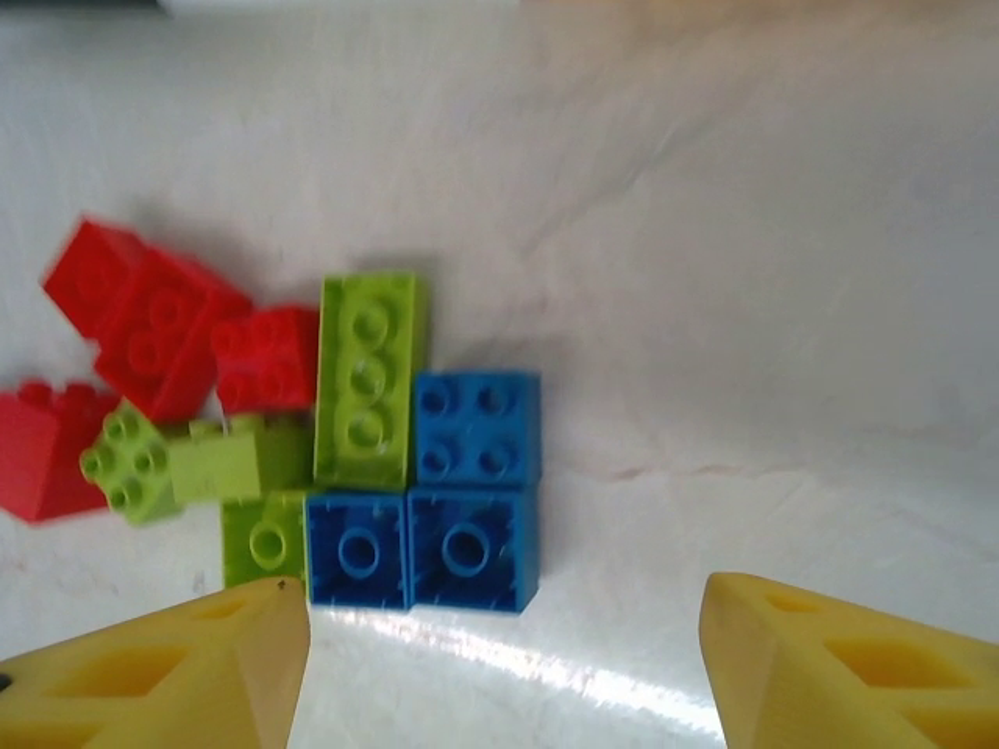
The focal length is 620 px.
Query: Suppose the picture is mirrored left-to-right. Is the green brick at pixel (372, 328) then to the left or right of the lime brick at pixel (127, 461)?
1: right
2: left
Result: 2
Query: Suppose a fan blew on the lime brick at pixel (127, 461) from the side that faces away from the centre of the picture. Which way would it get pushed, left or right?
1: right
2: left
Result: 1
Query: Does a band rising from the image's bottom edge touch the green brick at pixel (372, 328) before it touches the lime brick at pixel (127, 461)?
1: yes
2: no
Result: 2
